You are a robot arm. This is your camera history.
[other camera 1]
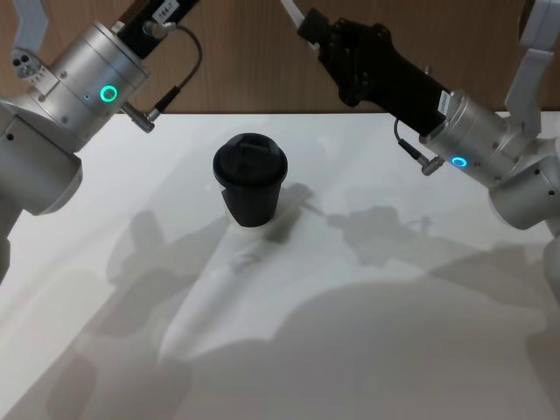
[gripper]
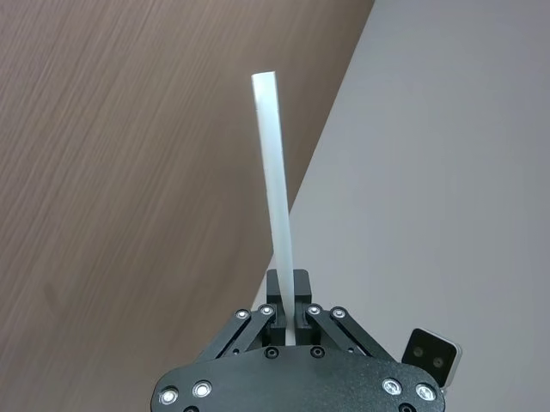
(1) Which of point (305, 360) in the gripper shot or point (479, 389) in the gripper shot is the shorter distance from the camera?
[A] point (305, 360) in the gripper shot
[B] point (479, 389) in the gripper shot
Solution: [A] point (305, 360) in the gripper shot
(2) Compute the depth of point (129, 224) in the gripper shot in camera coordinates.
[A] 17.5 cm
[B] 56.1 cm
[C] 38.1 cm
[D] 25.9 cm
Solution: [C] 38.1 cm
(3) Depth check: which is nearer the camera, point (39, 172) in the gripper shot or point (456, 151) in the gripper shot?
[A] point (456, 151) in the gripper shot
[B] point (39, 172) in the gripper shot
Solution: [B] point (39, 172) in the gripper shot
